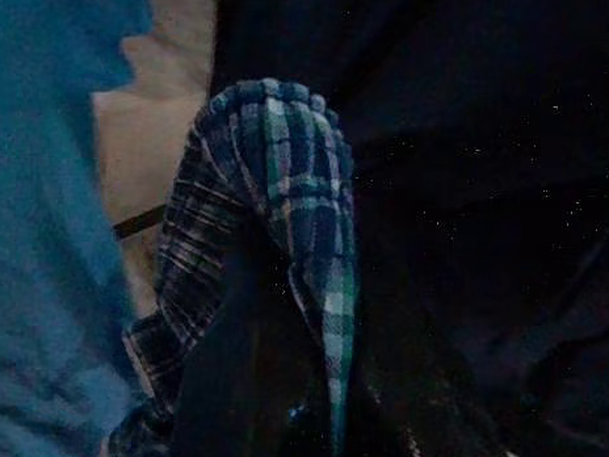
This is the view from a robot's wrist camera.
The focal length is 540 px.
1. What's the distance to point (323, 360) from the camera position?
The depth is 0.062 m.
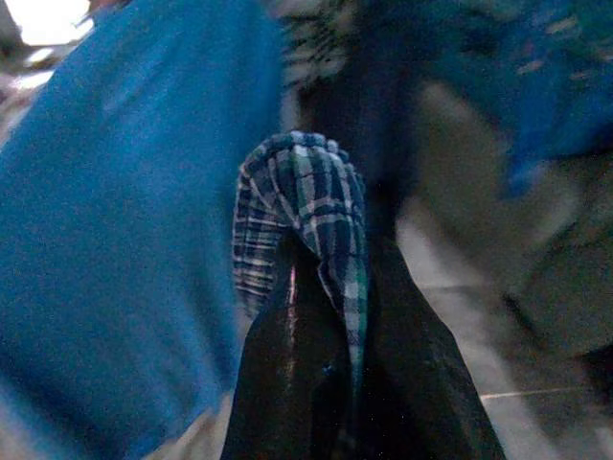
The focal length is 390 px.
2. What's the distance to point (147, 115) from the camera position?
The depth is 0.278 m.
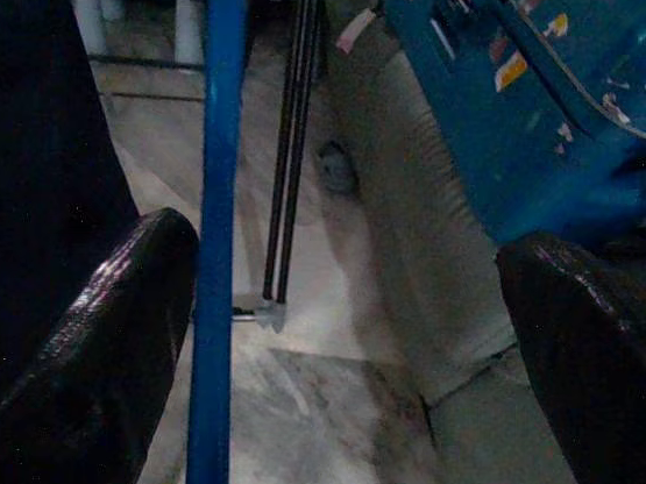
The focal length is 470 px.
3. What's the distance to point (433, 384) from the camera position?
The depth is 0.750 m.
